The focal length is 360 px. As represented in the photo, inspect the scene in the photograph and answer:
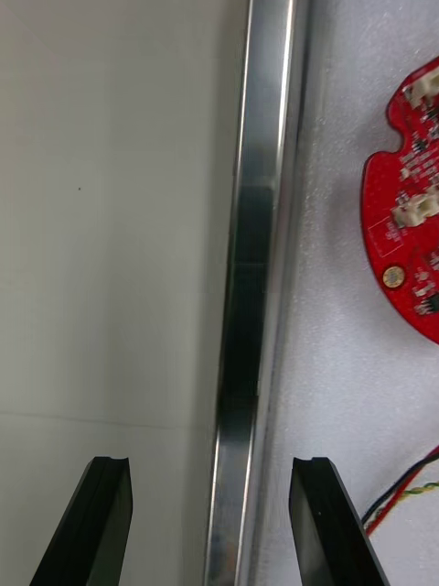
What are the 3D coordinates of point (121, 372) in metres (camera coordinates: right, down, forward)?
(-0.035, 0.030, 0.138)

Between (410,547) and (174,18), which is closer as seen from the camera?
(174,18)

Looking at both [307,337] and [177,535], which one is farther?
[177,535]

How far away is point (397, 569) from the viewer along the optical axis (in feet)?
0.464

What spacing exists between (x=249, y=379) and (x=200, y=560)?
0.338 ft

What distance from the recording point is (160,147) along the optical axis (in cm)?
11.7

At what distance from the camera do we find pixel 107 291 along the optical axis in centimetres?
13.0

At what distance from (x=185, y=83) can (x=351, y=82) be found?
50 mm

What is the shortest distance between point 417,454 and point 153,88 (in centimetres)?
15.5

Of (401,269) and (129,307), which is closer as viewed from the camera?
(401,269)

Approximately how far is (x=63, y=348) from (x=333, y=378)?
100mm

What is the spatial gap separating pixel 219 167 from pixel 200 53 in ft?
0.111

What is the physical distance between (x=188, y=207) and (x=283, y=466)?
101 mm

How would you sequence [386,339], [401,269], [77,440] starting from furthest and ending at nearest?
[77,440] > [386,339] > [401,269]

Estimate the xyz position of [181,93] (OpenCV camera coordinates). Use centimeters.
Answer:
(-0.9, -6.2, 11.2)

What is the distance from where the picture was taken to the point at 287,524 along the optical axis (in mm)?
141

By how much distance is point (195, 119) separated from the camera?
114 mm

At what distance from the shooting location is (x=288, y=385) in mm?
128

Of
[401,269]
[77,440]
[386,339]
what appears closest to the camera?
[401,269]

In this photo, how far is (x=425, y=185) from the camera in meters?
0.096

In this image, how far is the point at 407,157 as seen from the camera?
3.76 inches

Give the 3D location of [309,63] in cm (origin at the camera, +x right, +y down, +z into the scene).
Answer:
(2.9, -6.7, 10.4)

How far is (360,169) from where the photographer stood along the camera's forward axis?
0.362 ft
